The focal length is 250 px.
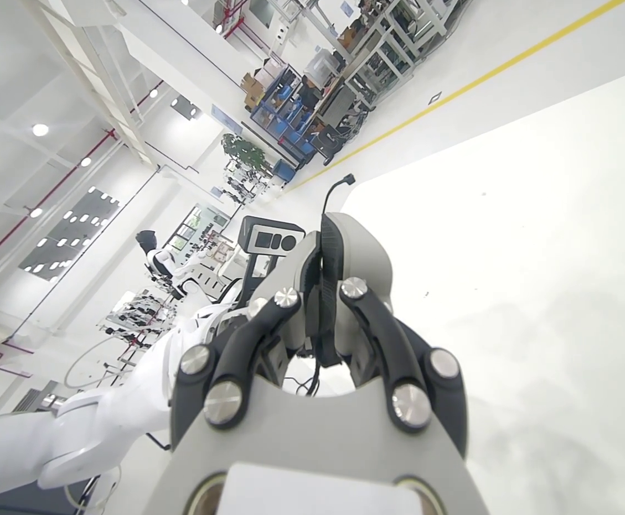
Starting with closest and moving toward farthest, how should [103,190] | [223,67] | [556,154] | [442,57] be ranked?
[556,154] < [442,57] < [223,67] < [103,190]

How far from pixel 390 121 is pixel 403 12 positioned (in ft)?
4.91

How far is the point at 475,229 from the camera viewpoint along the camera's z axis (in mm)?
397

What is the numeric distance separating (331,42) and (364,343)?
4.69 m

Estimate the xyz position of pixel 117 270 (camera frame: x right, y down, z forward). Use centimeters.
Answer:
(-481.7, 27.1, 632.8)

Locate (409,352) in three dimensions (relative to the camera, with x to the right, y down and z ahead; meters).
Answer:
(0.027, 0.026, 0.072)

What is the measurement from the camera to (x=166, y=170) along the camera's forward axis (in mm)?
6600

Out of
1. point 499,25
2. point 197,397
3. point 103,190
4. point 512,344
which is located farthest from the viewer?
point 103,190

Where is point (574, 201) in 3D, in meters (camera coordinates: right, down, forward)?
(0.338, -0.074, 0.301)

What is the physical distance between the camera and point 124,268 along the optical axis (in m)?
6.38

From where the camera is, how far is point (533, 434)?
0.801 ft

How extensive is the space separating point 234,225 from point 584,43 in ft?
21.17

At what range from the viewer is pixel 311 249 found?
0.369 ft

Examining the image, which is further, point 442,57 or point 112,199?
point 112,199

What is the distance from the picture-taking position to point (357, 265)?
0.322 ft

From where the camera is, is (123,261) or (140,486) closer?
(140,486)

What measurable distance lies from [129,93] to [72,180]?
8.477 feet

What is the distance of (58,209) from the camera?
603.8cm

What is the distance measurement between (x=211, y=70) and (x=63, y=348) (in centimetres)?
655.3

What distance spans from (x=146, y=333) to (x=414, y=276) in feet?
21.33

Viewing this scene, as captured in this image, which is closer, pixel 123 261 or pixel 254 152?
pixel 254 152

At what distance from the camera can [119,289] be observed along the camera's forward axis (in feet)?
20.80

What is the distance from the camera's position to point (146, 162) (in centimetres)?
664.0
